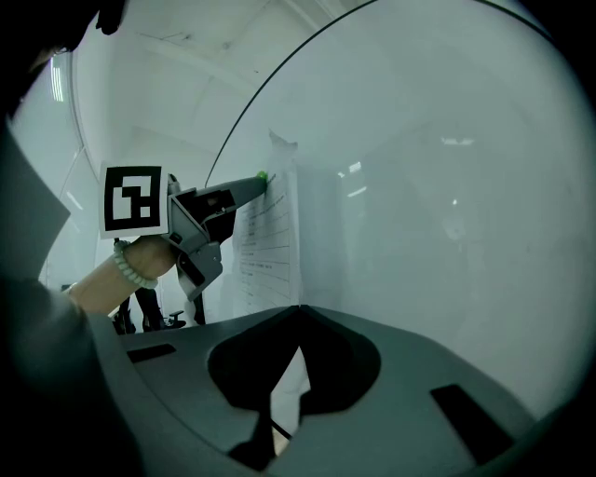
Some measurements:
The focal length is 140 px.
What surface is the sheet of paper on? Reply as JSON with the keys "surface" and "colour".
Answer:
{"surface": "smooth, glossy board-like surface", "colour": "white"}
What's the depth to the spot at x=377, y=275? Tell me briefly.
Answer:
Roughly 3.4 inches.
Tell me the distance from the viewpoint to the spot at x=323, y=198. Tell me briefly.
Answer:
4.9 inches.
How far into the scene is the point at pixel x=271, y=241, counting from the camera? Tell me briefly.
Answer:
The point at pixel x=271, y=241 sits about 6.6 inches away.
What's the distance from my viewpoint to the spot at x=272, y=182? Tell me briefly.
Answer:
Looks like 7.2 inches.
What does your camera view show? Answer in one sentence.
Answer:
A hand-held gripper with a square black-and-white marker on it is reaching toward a sheet of paper on a glossy white surface.
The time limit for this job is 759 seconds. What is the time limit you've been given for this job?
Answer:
The time limit is 759 seconds.
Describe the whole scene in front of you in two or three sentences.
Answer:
A fisheye view shows a large, glossy pale surface with a sheet of printed or lined paper against it. On the left, an arm wearing a beaded bracelet is beside a grey and black gripper with a square marker, and its tip is near a small green object at the top of the paper. The grey and black jaws of another gripper fill the bottom of the view.
